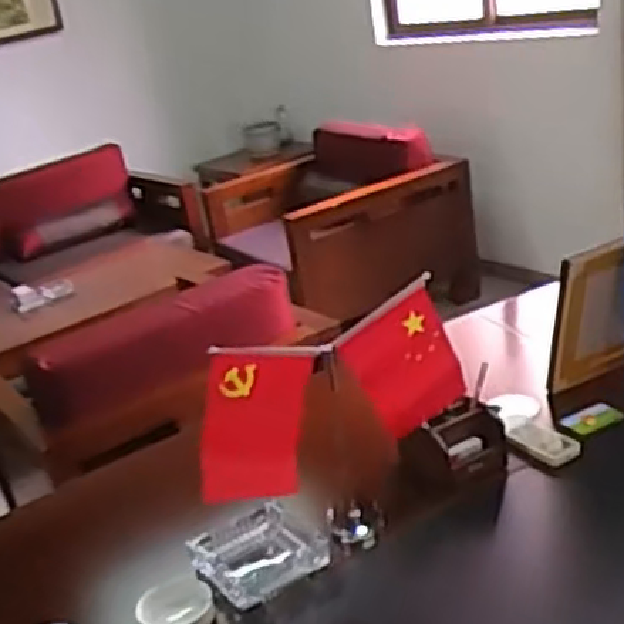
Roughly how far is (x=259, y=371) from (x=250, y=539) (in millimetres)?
268

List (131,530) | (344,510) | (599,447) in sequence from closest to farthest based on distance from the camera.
(344,510) < (599,447) < (131,530)

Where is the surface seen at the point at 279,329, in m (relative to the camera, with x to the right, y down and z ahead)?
(-0.086, 0.046, 2.367)

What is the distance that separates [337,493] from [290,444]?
11.4 centimetres

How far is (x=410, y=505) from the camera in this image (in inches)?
51.06

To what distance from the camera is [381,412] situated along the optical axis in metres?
1.22

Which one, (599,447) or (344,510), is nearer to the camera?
(344,510)

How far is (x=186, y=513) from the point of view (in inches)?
69.79

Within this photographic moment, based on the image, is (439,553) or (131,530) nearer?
(439,553)

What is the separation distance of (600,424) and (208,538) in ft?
2.08

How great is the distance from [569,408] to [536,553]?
0.28 metres

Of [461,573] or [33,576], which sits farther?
[33,576]

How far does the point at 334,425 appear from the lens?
124.5cm

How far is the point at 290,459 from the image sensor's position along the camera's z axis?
3.995 ft

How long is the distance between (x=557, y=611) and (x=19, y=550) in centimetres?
86.5

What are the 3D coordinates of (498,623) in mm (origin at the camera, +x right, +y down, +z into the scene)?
(258, 432, 1255)

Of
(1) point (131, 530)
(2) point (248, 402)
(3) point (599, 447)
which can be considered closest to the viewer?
(2) point (248, 402)

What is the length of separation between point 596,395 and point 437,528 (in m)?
0.37

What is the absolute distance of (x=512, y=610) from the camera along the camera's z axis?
1.27 metres

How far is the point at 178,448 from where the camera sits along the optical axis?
1.72 meters

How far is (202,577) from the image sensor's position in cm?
121.6

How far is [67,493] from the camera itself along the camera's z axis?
151.9 centimetres

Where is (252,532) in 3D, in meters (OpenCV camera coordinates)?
(-0.084, 0.310, 1.259)
